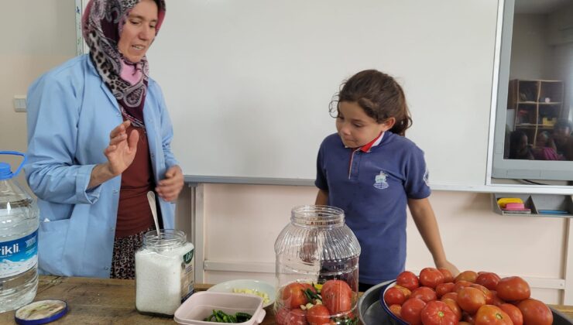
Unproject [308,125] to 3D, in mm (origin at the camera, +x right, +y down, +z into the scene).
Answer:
(108, -179, 1972)

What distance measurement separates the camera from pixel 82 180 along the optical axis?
1.15 m

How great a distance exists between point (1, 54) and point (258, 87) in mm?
1353

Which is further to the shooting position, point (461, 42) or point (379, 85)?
point (461, 42)

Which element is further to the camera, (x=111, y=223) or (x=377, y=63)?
(x=377, y=63)

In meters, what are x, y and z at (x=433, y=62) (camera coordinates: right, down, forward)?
(0.68, -0.47, 1.88)

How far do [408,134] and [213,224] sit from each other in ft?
3.58

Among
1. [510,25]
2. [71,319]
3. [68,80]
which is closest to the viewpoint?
[71,319]

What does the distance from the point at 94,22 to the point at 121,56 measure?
0.13 meters

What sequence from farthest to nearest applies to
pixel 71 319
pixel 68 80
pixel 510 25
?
pixel 510 25
pixel 68 80
pixel 71 319

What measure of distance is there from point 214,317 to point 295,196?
4.05ft

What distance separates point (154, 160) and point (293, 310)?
0.78 meters

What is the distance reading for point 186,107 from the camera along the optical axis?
2004 mm

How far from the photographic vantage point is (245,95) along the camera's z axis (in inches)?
77.6

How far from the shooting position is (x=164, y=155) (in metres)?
1.50

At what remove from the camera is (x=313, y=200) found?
6.75 ft

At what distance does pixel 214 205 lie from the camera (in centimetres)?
212

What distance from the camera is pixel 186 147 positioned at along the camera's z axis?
203cm

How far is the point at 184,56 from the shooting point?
1968 mm

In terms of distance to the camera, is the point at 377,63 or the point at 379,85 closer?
the point at 379,85

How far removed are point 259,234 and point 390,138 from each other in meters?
0.99

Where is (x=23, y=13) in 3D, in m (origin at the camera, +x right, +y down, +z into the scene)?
(-1.34, -0.76, 2.06)

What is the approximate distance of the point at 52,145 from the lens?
3.89ft
